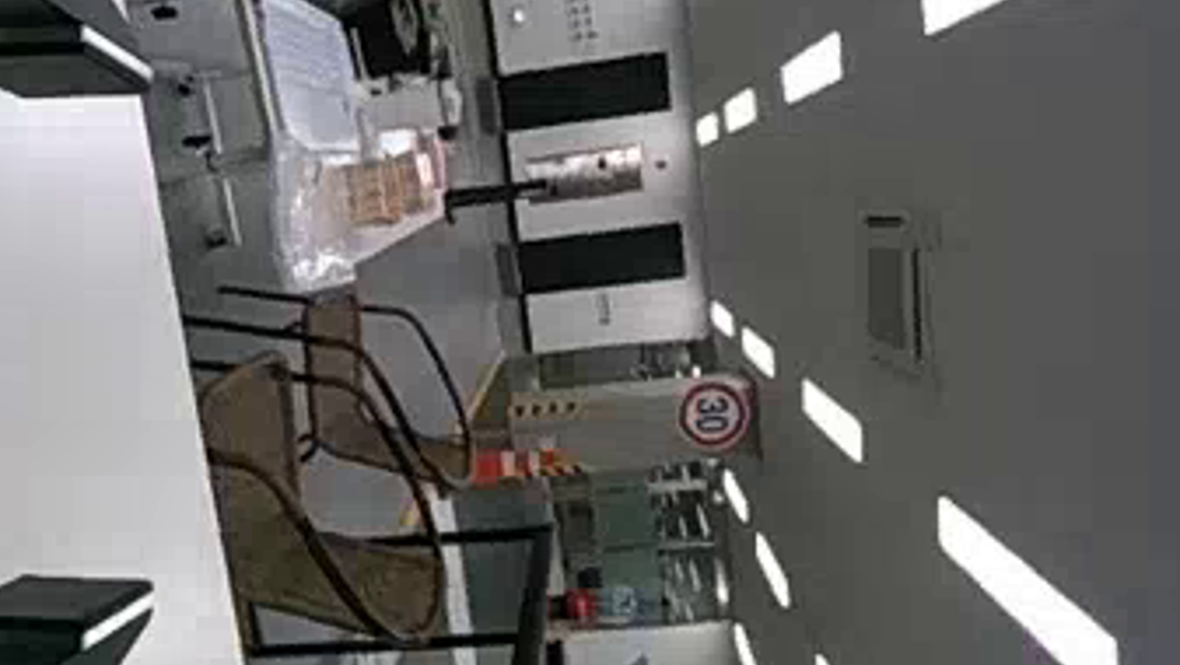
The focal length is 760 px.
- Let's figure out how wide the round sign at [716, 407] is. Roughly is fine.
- approx. 44 centimeters
